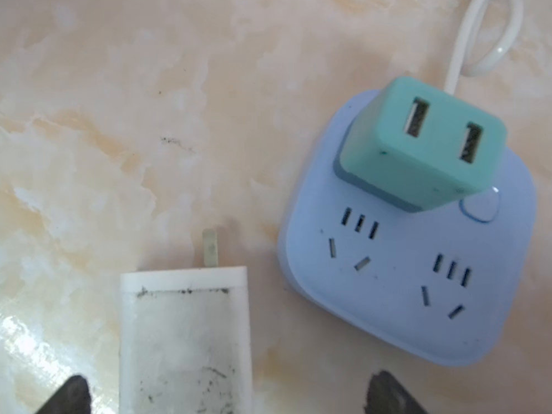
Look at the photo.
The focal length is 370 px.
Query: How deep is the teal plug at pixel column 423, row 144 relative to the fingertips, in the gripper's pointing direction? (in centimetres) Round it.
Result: Looking down the gripper's axis, the fingertips are behind the teal plug at pixel column 423, row 144 by 5cm.
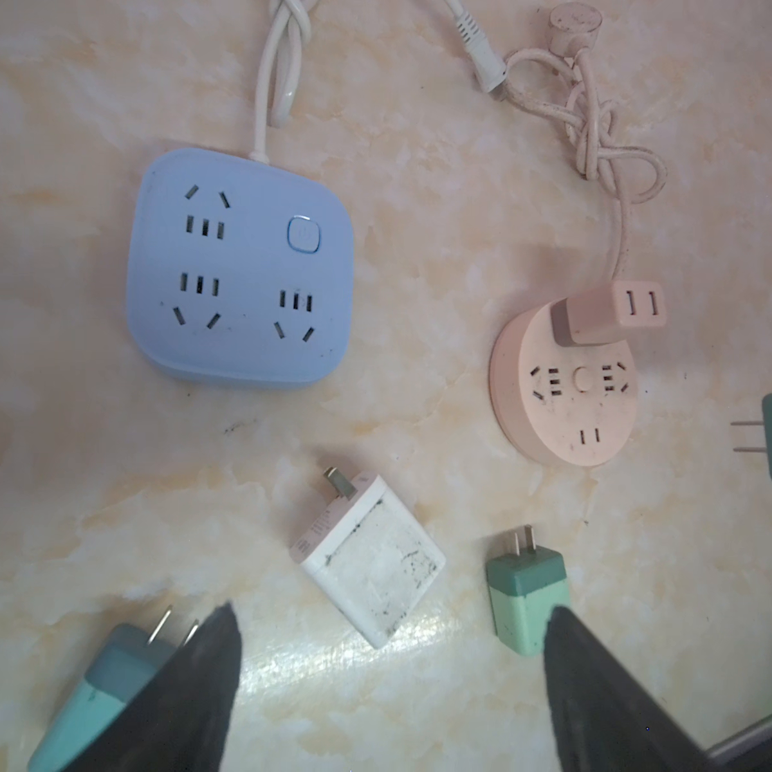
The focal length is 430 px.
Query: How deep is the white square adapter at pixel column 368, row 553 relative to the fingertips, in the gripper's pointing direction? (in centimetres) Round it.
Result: Looking down the gripper's axis, the fingertips are behind the white square adapter at pixel column 368, row 553 by 8cm.
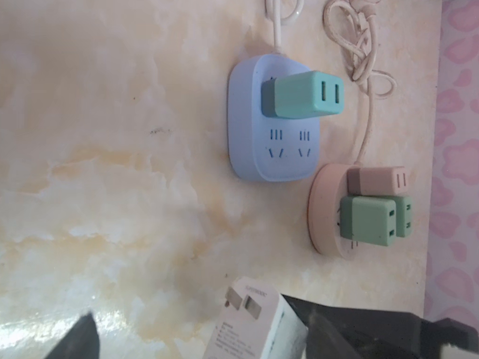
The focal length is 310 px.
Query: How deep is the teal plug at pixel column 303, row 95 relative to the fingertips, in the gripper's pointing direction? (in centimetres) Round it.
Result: Looking down the gripper's axis, the fingertips are behind the teal plug at pixel column 303, row 95 by 15cm.
